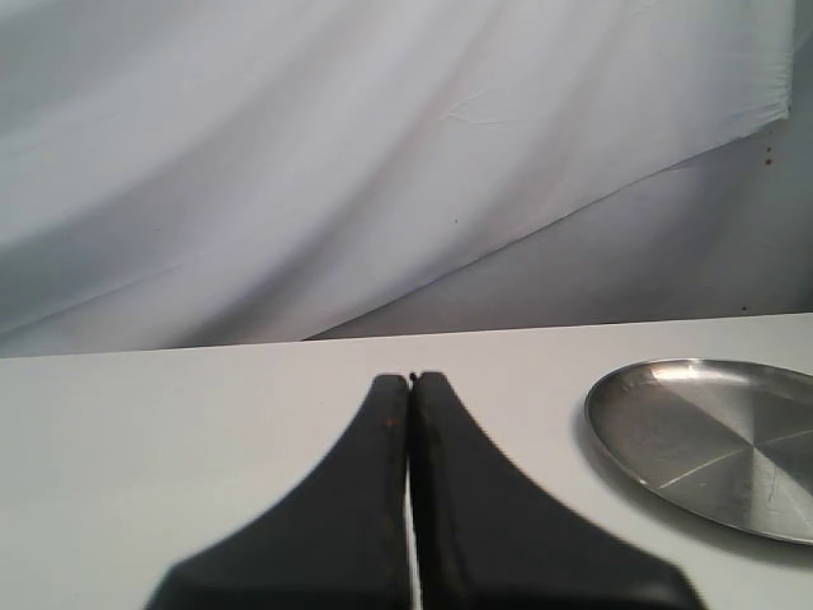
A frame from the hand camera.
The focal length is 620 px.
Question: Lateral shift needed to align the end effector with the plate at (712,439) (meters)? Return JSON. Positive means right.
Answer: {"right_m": 0.195}

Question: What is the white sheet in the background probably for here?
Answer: It hangs as a plain backdrop behind the table.

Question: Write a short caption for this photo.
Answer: A gripper points across a white table holding a round metal plate, with a pale sheet hanging behind.

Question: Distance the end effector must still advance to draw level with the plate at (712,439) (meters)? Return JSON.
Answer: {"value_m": 0.241}

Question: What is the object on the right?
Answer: It is a round, shallow, silver metal plate or tray.

